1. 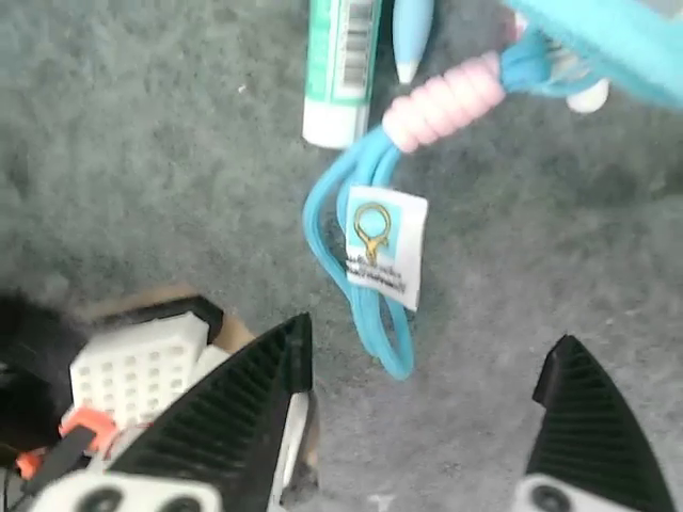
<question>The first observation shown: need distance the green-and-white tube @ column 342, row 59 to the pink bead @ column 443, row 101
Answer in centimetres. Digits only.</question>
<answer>3.0</answer>
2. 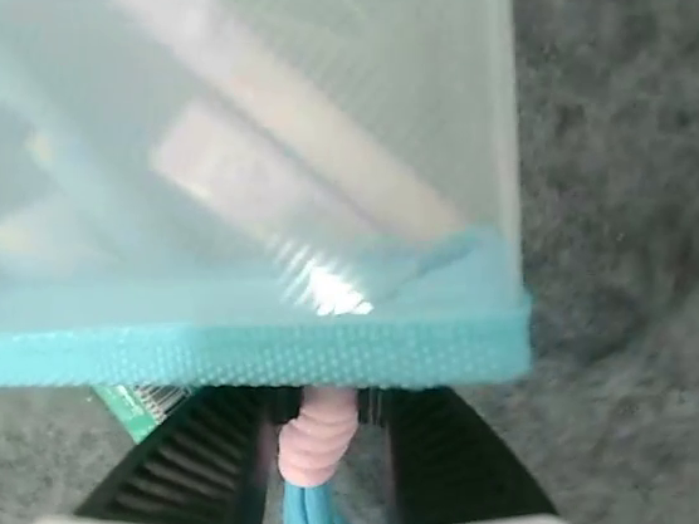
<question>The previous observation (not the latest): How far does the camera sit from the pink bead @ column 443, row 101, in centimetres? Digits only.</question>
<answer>12.8</answer>
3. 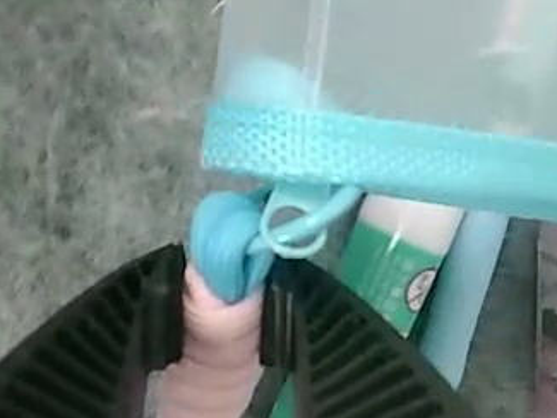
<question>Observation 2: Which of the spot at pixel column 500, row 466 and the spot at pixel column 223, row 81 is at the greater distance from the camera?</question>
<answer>spot at pixel column 223, row 81</answer>
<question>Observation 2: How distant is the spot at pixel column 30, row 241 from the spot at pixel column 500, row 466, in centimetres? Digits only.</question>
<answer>10.8</answer>
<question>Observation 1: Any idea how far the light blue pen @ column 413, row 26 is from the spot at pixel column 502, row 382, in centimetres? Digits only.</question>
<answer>14.5</answer>
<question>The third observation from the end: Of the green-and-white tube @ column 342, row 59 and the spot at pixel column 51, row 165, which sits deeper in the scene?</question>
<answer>spot at pixel column 51, row 165</answer>
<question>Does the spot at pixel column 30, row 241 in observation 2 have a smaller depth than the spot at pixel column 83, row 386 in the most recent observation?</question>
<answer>no</answer>
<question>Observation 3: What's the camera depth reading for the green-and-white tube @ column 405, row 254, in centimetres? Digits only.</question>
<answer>15.8</answer>
